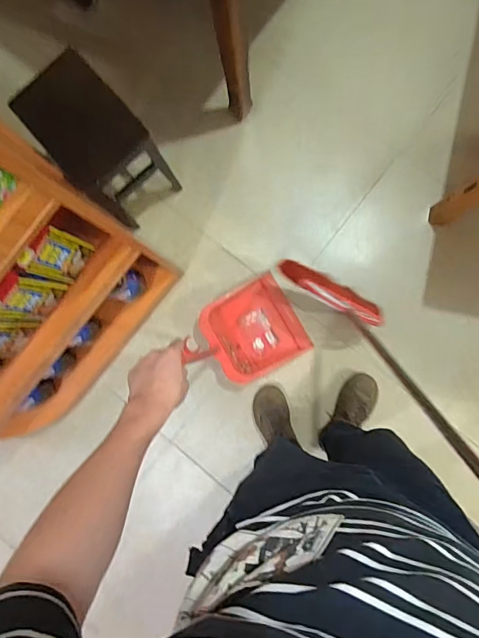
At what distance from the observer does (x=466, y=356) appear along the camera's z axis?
1366 mm

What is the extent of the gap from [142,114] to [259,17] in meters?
0.534

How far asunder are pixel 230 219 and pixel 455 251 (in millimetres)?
720

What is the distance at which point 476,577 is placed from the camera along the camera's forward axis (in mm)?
347

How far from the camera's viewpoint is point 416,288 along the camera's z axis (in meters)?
1.376

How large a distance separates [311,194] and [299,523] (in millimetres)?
1200

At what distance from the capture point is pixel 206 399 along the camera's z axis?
1395 mm

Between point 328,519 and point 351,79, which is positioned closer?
point 328,519

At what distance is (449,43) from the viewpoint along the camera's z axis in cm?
147.1

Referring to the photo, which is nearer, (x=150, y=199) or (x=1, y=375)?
(x=1, y=375)

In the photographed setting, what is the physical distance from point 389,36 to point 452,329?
108.5cm

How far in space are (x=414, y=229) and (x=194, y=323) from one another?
792 mm

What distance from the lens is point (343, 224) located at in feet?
4.596

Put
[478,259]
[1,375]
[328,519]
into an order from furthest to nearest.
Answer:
[478,259]
[1,375]
[328,519]

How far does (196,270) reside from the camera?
143.0 centimetres

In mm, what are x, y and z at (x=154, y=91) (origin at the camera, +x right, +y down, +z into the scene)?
(-313, -839, 1505)

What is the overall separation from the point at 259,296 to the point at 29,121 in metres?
0.816

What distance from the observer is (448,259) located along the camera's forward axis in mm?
1310

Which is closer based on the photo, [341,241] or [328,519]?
[328,519]

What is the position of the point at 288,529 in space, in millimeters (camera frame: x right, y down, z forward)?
(46, 195, 404)

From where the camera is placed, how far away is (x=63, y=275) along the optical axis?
2.910 feet

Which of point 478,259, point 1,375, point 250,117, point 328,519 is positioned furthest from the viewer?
point 250,117

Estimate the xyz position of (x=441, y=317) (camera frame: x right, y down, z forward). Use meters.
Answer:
(0.642, -0.006, 1.353)
